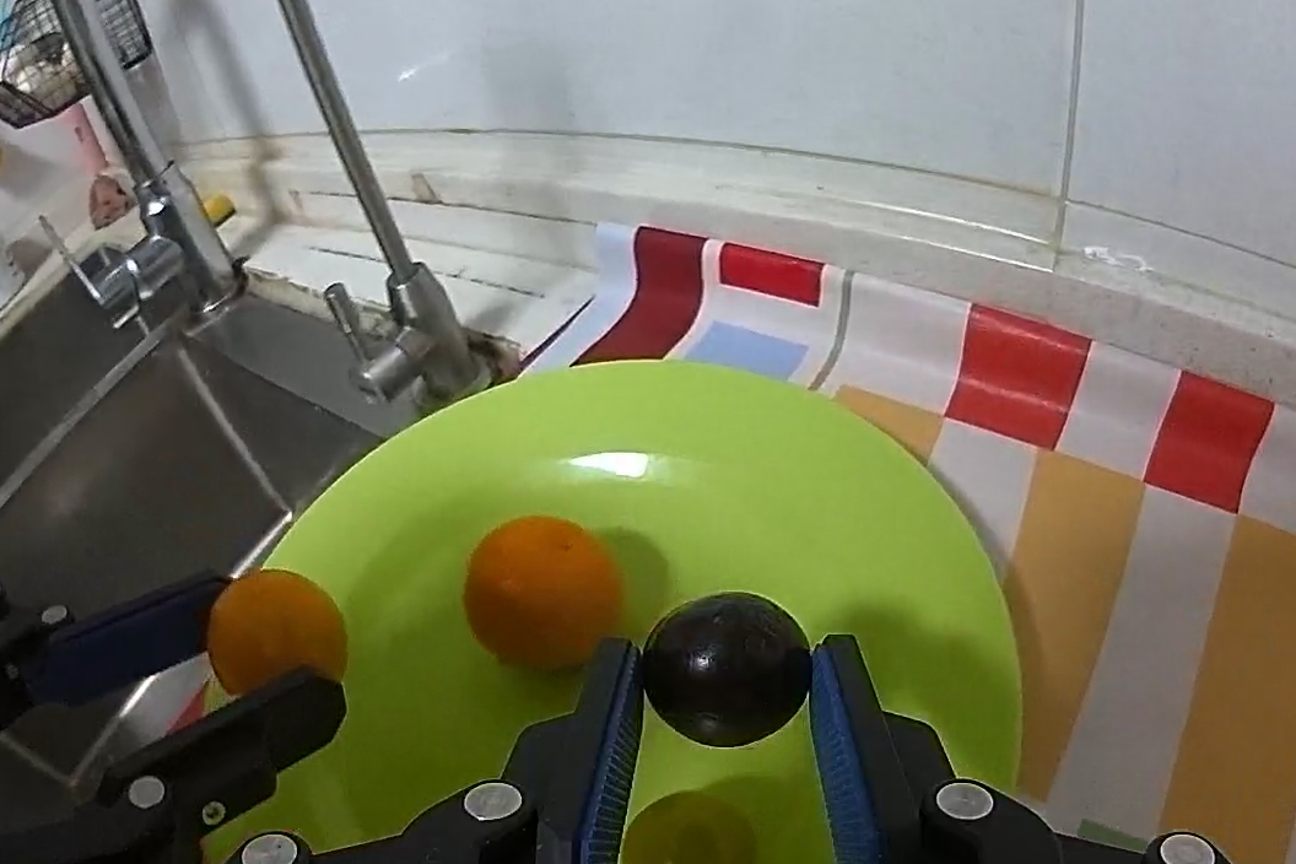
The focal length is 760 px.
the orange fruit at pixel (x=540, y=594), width 3.9 centimetres
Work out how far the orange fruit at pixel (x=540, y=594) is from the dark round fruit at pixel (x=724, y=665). 7.0 centimetres
